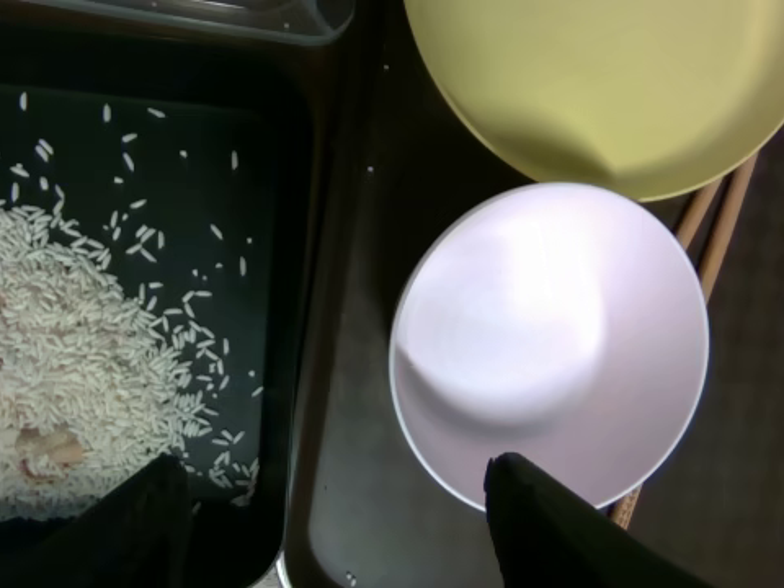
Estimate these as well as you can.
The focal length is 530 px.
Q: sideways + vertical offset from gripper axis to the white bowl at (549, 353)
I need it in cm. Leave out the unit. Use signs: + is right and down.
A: (9.5, 5.2)
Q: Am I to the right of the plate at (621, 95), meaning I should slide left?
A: no
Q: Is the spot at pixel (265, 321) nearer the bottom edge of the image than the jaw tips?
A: no
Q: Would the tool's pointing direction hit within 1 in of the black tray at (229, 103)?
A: no
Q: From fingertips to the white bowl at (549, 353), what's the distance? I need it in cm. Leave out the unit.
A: 16.6
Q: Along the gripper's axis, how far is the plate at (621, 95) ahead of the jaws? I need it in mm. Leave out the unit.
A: 173
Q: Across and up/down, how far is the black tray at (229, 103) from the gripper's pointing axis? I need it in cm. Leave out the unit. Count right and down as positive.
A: (-4.0, -4.9)
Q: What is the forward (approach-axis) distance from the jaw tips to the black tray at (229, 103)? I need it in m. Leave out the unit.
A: 0.146
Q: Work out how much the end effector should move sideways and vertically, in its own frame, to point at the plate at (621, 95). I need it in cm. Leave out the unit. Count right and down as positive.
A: (12.5, -5.0)
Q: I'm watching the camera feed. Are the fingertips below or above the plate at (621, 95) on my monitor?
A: below
